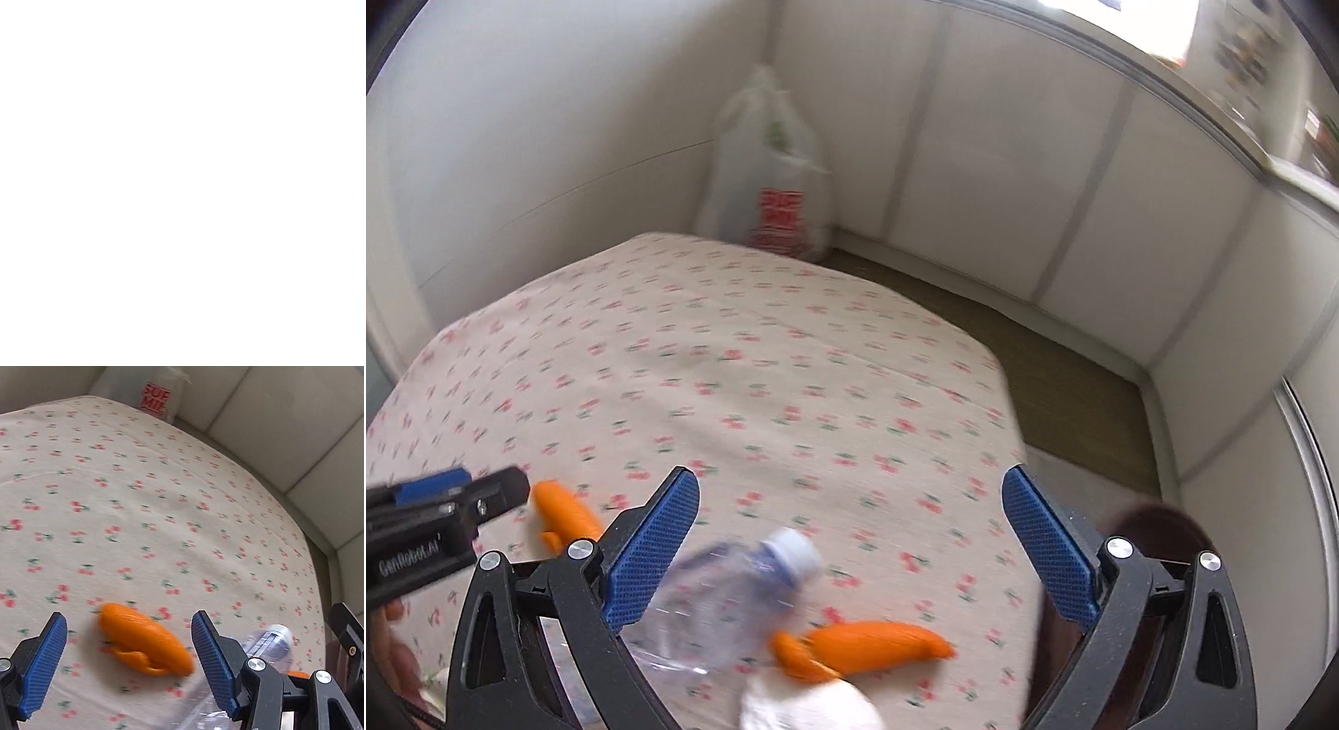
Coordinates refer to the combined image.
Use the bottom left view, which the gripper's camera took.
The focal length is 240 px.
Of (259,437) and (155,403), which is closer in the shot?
(155,403)

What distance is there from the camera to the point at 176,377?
59.2 cm

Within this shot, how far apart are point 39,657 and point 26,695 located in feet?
0.061

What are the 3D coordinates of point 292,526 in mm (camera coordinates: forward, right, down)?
(429, 210, -41)

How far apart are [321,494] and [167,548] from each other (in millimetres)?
899

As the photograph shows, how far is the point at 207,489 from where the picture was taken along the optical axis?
13.15 inches

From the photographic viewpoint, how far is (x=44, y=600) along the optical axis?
6.25 inches

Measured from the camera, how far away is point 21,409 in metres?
0.405

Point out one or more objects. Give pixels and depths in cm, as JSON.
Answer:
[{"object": "orange peel-like scrap", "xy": [146, 643], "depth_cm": 15.9}, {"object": "tabletop", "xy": [15, 516], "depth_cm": 17.6}]

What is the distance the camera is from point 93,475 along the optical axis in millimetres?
244

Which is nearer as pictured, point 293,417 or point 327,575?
point 293,417

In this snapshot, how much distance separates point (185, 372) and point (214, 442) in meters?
0.294

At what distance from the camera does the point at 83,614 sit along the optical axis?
0.557ft

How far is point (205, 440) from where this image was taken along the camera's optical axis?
891 mm

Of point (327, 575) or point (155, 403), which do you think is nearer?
point (155, 403)

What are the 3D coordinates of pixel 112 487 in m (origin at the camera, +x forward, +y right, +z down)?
(0.249, -0.073, -0.066)

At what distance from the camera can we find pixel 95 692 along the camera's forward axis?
14.5cm

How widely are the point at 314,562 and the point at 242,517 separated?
2.683 ft
